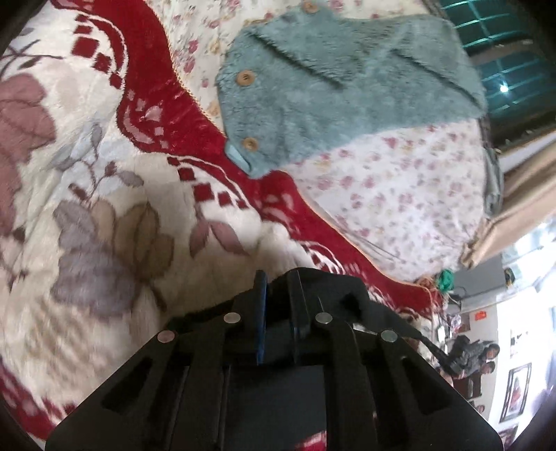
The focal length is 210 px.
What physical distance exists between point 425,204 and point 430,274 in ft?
1.280

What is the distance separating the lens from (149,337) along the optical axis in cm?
14.1

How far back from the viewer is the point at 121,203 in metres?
0.171

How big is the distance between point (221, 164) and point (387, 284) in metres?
0.646

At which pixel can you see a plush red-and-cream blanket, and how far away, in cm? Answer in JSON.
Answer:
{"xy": [104, 215], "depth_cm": 15.4}

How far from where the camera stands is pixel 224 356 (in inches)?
2.40

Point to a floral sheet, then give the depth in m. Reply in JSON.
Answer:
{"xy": [400, 194], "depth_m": 0.477}

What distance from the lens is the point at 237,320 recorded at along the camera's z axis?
7.8 cm

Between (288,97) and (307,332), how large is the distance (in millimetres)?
326

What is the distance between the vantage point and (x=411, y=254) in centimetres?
61.1

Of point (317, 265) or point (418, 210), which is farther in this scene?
point (418, 210)

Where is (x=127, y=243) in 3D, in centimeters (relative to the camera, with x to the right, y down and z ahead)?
(-13.4, 1.5, 16.1)

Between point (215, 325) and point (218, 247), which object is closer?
point (215, 325)

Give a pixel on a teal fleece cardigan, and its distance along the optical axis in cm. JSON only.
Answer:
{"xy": [341, 80], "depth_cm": 27.9}

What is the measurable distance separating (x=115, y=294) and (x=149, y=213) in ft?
0.286

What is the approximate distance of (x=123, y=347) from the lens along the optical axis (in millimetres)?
121

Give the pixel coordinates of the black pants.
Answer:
[334, 291]

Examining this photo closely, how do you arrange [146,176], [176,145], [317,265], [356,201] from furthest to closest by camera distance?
[356,201] → [317,265] → [176,145] → [146,176]

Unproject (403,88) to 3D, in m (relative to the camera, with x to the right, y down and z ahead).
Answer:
(0.256, -0.277, 0.304)

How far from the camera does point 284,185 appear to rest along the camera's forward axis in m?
0.355

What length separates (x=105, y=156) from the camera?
0.172 metres
